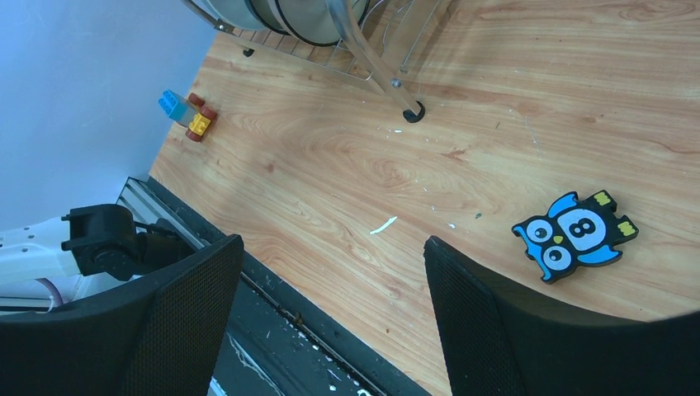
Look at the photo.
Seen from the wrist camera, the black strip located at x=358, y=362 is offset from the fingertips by 0.7 in to the right.
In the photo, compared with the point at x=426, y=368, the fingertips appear higher.
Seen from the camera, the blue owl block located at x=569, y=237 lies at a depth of 10.0 in.
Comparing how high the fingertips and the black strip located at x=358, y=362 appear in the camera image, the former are higher.
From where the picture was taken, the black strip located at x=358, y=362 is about 13.5 in away.
